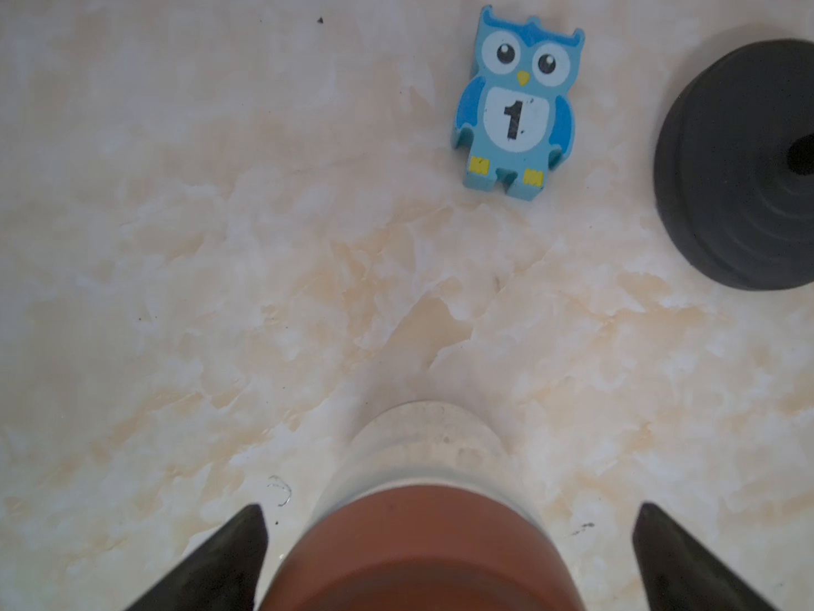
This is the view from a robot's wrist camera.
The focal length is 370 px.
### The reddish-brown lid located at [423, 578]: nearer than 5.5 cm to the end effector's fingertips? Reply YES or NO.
YES

